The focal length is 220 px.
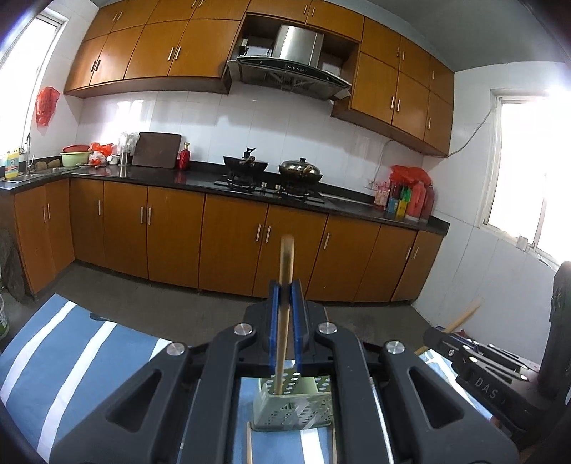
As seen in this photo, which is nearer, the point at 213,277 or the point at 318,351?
the point at 318,351

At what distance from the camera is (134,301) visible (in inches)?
45.37

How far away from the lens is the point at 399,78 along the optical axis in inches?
50.60

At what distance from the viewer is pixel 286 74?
4.039 feet

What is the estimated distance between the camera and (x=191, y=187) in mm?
1188

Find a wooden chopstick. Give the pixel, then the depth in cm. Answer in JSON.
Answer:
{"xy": [284, 314], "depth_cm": 11.8}

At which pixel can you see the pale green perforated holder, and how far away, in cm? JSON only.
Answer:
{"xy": [300, 407], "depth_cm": 19.6}

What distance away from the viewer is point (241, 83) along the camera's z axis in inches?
58.92

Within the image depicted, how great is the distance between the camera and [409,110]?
139.0 centimetres

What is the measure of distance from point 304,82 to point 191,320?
70.72 inches

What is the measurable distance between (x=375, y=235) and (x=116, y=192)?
179.9 cm

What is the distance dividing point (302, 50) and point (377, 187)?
1405mm

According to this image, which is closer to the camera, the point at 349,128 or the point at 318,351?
the point at 318,351

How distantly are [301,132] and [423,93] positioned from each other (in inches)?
47.05

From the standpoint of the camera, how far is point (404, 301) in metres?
1.87

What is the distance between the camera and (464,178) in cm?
138.8

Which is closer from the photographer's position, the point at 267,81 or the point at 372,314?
the point at 267,81

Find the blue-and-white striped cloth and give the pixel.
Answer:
(71,350)

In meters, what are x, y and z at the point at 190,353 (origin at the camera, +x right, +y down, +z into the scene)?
(-0.034, 0.043, 0.065)

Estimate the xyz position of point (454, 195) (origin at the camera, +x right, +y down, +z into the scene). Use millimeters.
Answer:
(1517, -335, 1502)
